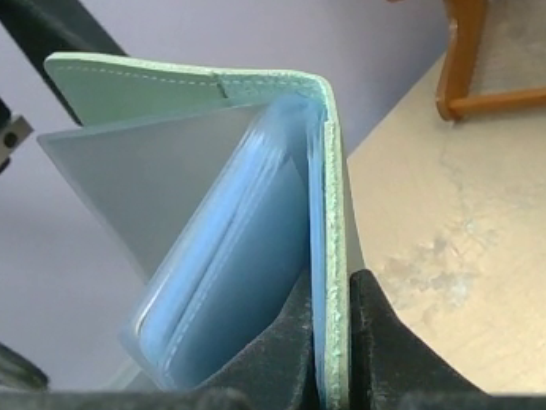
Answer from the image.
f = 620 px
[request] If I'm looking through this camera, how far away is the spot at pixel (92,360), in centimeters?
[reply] 77.6 centimeters
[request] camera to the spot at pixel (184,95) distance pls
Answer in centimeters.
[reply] 15.1 centimeters
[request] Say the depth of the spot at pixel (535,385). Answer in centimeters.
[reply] 45.3 centimeters
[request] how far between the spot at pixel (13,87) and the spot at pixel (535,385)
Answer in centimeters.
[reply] 51.2 centimeters
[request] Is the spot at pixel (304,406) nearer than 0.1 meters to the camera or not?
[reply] yes
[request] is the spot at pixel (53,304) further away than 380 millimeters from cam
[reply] yes
